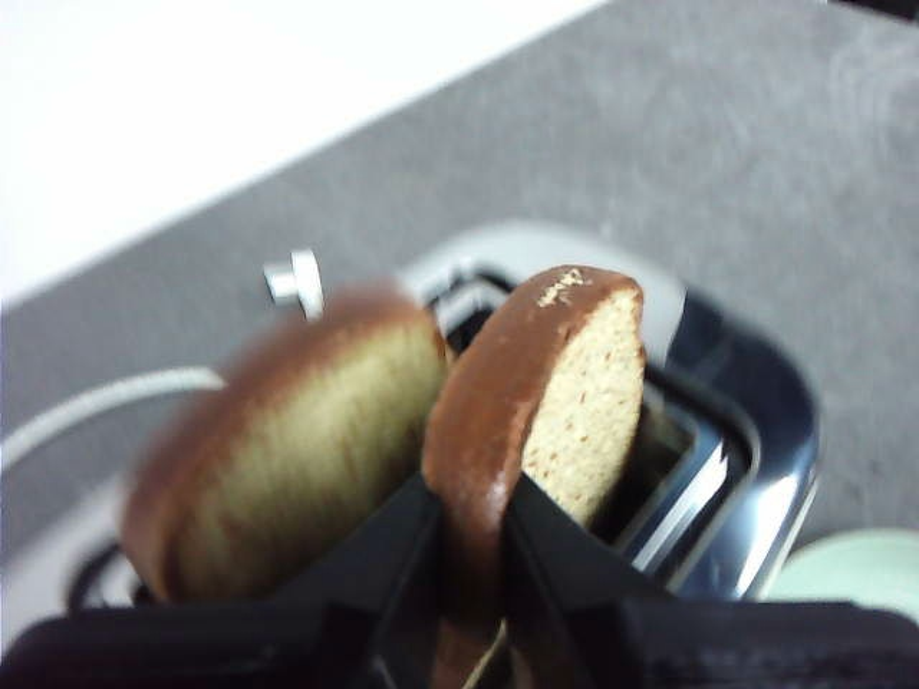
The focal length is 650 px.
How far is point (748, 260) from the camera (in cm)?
51.9
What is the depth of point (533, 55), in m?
0.753
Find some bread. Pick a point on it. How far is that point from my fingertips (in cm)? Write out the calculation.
Where the fingertips would meet: at (469, 477), depth ~ 13.3 cm
Bread: at (279, 462), depth ~ 17.0 cm
Ahead = object depth - fingertip depth = 17.0 - 13.3 = 3.7 cm
Right of the fingertips ~ -5.0 cm
Down from the fingertips ~ 0.4 cm
Total distance = sqrt(ahead**2 + right**2 + down**2) = sqrt(3.7**2 + (-5.0)**2 + 0.4**2) = 6.2 cm
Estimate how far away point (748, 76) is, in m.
0.709
